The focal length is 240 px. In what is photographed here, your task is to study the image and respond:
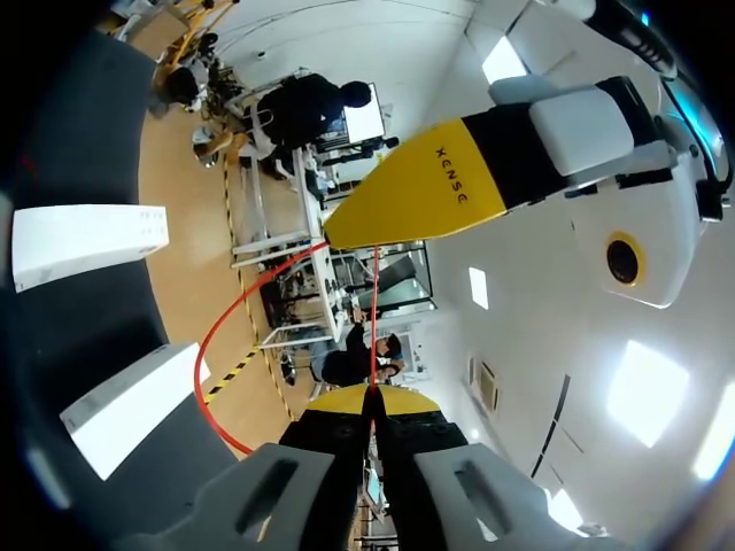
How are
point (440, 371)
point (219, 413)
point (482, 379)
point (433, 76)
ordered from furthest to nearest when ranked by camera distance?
1. point (440, 371)
2. point (482, 379)
3. point (433, 76)
4. point (219, 413)

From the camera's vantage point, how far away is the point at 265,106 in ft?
3.722

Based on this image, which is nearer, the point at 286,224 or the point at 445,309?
the point at 286,224

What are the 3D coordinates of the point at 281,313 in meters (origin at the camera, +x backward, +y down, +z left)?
(-2.402, 0.345, 0.965)

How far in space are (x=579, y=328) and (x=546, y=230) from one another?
91.1cm

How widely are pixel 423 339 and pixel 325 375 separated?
9.920ft

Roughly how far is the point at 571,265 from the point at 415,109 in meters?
3.916

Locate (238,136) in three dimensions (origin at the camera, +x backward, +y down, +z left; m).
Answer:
(-1.360, -1.083, 1.012)

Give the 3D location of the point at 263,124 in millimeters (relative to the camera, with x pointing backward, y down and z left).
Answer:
(-1204, -1010, 711)

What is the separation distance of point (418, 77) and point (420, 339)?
4.744m

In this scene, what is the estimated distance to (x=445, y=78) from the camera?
259.7 centimetres

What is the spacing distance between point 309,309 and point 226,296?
1909 millimetres

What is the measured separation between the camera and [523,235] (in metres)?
2.142

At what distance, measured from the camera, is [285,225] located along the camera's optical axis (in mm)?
3199

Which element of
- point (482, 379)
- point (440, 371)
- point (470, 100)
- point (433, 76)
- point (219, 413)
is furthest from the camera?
point (440, 371)

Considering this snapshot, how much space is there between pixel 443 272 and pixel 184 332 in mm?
5124

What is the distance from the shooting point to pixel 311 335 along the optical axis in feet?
7.624

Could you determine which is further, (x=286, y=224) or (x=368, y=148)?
(x=286, y=224)

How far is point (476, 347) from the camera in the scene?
12.997ft

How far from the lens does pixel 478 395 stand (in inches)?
155.27

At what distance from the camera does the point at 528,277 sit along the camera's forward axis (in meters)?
2.146

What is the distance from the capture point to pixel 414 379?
4.691 metres

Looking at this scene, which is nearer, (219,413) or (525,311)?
(219,413)
